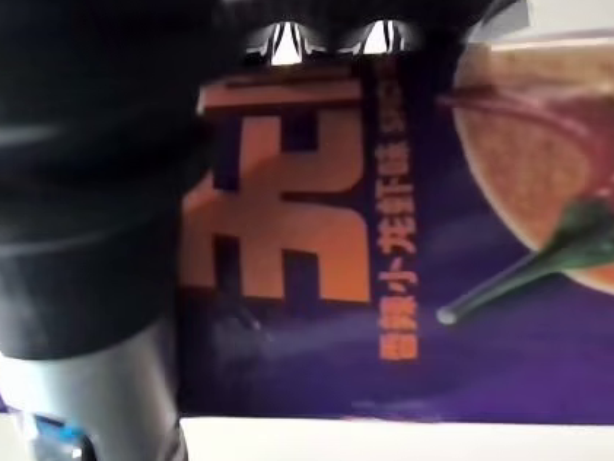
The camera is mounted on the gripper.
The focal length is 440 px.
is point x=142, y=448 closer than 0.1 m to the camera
yes
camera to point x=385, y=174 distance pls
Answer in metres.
approximately 0.080 m
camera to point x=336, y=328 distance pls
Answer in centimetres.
approximately 7.9 cm
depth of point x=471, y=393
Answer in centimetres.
approximately 8.0 cm
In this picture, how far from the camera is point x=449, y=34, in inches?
approximately 3.8 in
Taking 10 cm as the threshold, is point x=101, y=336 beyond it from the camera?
no
